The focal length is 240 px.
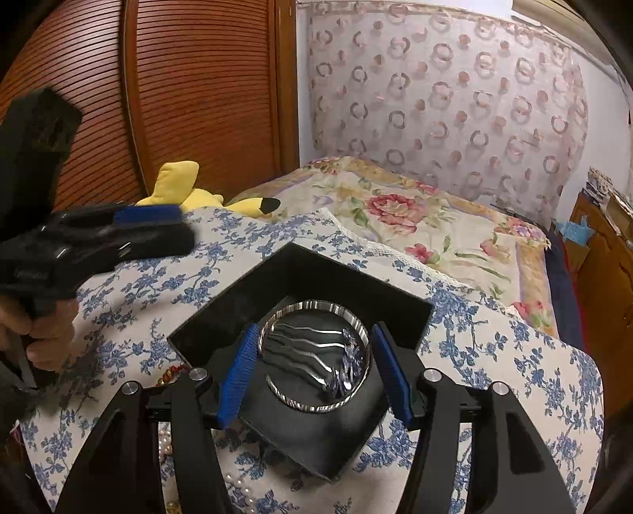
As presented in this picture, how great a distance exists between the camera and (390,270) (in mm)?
262

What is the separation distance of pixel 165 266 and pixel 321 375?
0.24 m

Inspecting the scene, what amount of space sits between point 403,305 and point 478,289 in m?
0.61

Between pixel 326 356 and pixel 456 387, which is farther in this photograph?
pixel 326 356

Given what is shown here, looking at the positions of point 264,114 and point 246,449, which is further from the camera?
point 264,114

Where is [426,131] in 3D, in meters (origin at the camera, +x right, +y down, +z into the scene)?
(0.837, -1.020, 1.493)

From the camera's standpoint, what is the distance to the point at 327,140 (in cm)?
198.4

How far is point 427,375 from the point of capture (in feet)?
0.24

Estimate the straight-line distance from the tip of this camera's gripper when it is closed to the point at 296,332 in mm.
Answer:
75

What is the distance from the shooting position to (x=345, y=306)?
19.7cm

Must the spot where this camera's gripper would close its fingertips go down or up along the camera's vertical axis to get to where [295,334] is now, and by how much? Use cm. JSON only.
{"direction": "down", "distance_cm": 2.0}

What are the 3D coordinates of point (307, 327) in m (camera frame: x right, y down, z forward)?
(-0.006, 0.051, 0.202)

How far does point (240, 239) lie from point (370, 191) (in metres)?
0.91

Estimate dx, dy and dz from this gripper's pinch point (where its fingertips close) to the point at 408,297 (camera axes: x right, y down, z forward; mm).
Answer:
(63, -15, 29)

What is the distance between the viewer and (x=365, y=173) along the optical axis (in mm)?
1182

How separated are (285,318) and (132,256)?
138 millimetres

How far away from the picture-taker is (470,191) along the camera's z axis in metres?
1.56

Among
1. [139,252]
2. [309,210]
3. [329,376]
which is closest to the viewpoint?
[139,252]

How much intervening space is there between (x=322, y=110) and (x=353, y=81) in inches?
15.86

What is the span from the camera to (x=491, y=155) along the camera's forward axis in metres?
1.30

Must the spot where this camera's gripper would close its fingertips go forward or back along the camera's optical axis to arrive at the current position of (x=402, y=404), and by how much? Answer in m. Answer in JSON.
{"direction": "back", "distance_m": 0.063}

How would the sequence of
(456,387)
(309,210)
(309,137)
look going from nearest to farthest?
(456,387) → (309,210) → (309,137)

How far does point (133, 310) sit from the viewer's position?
21.6 cm

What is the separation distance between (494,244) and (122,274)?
1103 mm

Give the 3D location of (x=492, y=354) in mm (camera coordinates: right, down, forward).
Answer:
(165, 82, 172)

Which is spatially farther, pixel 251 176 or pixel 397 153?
pixel 397 153

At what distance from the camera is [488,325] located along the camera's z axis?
19.6 cm
